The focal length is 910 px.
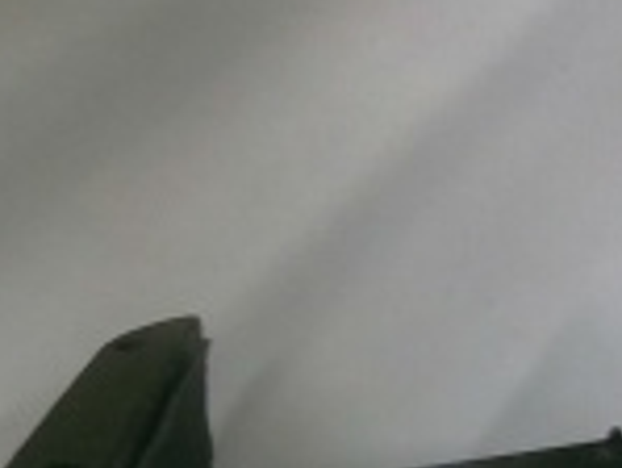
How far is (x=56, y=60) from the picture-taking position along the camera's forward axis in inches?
6.07

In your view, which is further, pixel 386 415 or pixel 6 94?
pixel 6 94

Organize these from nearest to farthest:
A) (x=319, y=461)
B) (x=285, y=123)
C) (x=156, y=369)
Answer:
(x=156, y=369) → (x=319, y=461) → (x=285, y=123)

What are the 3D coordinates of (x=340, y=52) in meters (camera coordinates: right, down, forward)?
(0.005, -0.030, 0.156)

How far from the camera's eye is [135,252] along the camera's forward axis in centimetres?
13.2

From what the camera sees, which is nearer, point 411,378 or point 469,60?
point 411,378

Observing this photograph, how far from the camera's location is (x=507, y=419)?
4.58 inches

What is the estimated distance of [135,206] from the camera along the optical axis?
13.6 cm

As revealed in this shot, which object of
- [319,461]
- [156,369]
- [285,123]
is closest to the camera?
[156,369]

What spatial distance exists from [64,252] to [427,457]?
59 mm

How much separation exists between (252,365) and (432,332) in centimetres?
2.5

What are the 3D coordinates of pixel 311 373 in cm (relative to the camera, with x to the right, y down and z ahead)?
(0.0, 1.9, 12.0)

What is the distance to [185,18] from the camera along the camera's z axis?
0.526ft

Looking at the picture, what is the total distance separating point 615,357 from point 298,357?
0.04 metres

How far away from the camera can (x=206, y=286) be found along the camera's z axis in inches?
5.05

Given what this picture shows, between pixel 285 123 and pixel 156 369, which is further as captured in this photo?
pixel 285 123

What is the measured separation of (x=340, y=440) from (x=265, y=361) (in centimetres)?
1.5

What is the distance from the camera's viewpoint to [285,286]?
12.8 cm

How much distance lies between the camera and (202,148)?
14.3 centimetres

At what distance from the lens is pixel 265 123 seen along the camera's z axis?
147mm

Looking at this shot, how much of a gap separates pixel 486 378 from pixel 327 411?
2.2cm

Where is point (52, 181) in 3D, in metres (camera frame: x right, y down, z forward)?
(-0.038, -0.007, 0.139)
